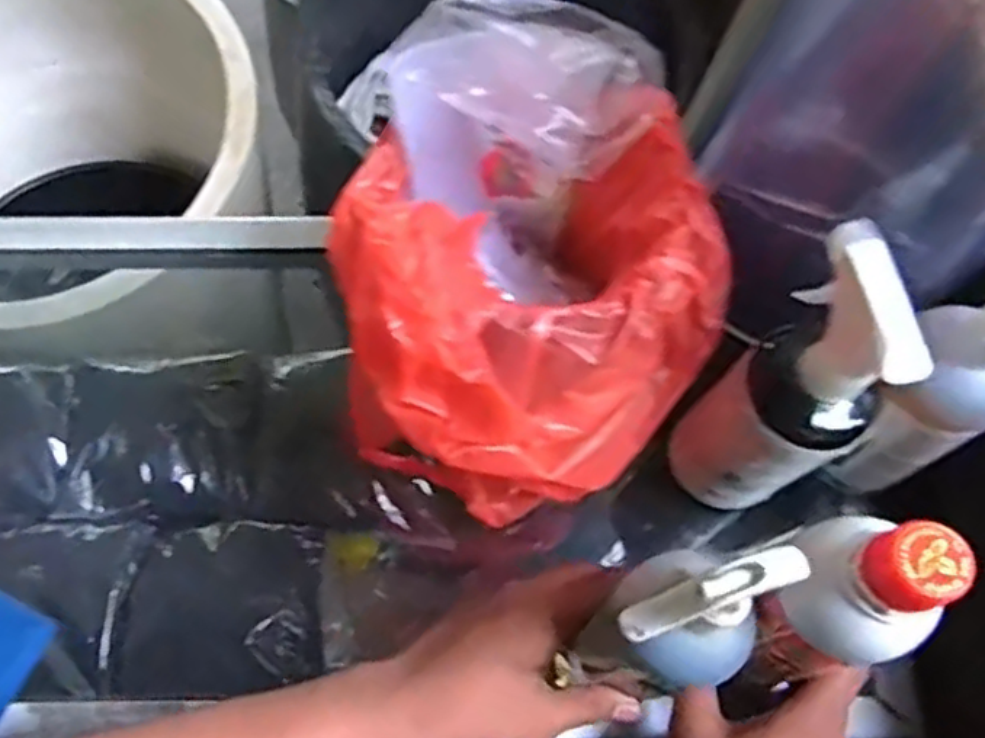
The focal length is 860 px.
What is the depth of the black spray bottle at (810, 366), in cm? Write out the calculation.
Edges: (888, 244), (689, 495)
Real size ≈ 17.6 cm
Apparent size = √((888 - 689)² + (495 - 244)²) = 320 px
Distance = focal length · real size / apparent size = 860 · 17.6 / 320 = 47.3 cm
